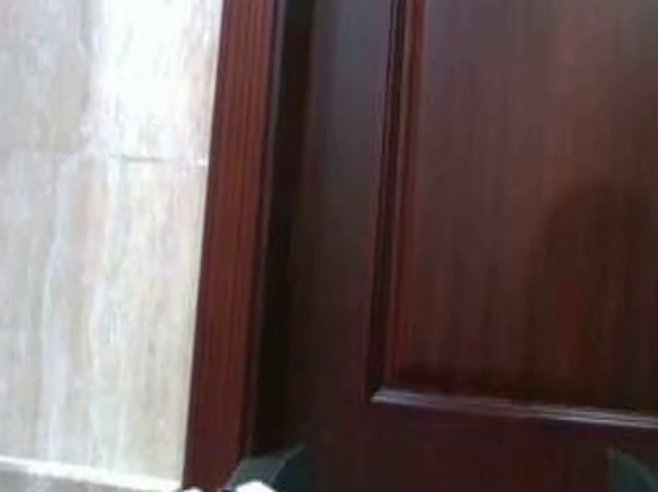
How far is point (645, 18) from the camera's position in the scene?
0.822 meters

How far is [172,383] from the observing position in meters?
0.801

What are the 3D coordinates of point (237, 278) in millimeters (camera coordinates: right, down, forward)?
(-104, 29, 773)

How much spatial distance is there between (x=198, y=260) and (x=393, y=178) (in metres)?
0.266

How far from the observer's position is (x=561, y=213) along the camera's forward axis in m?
0.820

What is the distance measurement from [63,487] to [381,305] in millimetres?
414

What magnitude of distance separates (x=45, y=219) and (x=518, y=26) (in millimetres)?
647

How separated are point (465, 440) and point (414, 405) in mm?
75

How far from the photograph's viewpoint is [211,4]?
853 mm

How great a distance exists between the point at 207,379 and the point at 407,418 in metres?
0.257

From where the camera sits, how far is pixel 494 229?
0.837m

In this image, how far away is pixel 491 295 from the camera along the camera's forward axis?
0.829 meters

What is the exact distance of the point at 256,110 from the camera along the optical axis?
2.586ft

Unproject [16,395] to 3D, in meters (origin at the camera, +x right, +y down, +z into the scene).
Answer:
(-0.375, 0.137, 0.840)

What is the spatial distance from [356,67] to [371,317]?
0.263 meters

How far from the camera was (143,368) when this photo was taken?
811 mm

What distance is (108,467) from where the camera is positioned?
80.3 centimetres

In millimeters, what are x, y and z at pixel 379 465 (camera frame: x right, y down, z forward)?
(69, 217, 835)
